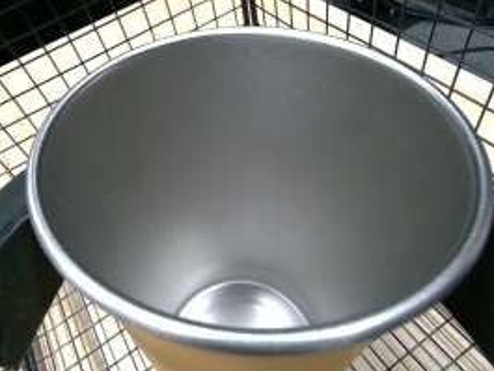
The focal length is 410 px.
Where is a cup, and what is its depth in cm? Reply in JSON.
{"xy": [261, 196], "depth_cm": 13.0}
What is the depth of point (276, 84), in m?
0.10
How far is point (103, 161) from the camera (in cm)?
9.2
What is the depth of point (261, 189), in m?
0.13
